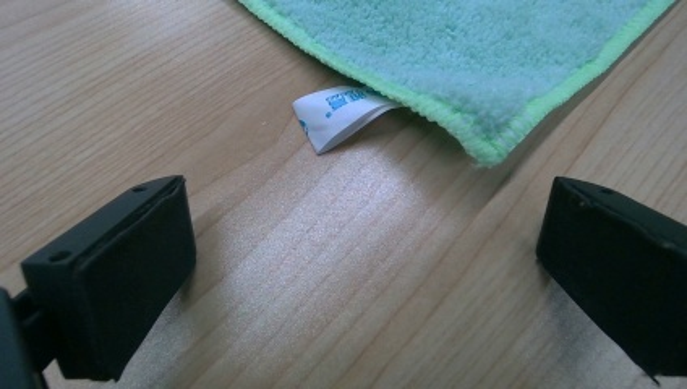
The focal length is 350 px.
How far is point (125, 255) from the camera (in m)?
0.06
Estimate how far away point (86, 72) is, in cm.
12.0
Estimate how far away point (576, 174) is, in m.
0.11
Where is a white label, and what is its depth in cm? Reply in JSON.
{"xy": [341, 115], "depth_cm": 10.8}
